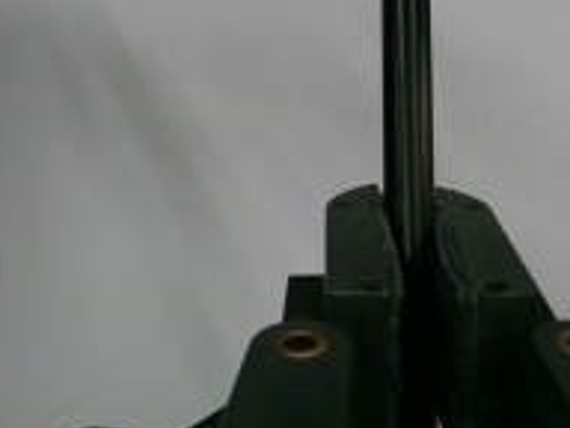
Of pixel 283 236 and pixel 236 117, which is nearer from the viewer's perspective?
pixel 283 236

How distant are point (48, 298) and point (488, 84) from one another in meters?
0.20

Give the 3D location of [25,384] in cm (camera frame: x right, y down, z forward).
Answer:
(-7.0, 4.6, 18.2)

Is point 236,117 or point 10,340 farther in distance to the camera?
point 236,117

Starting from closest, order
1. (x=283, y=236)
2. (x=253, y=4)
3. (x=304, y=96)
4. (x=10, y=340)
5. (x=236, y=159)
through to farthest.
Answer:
(x=10, y=340)
(x=283, y=236)
(x=236, y=159)
(x=304, y=96)
(x=253, y=4)

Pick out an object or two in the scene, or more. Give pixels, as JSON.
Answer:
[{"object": "brush", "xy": [408, 40]}]

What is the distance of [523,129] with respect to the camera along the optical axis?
25.8 cm

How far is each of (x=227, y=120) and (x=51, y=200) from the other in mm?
70

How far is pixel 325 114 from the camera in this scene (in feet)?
0.85

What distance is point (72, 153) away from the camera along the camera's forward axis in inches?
9.36

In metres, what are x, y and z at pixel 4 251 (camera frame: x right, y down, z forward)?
(-0.087, 0.012, 0.210)

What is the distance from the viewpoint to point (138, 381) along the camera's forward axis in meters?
0.18

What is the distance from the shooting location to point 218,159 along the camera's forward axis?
0.785 feet

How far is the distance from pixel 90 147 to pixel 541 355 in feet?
0.66

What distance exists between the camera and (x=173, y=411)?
0.18 meters

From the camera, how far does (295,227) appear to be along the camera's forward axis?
22.1 centimetres

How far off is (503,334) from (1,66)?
9.68 inches

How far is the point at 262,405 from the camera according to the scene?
63 mm
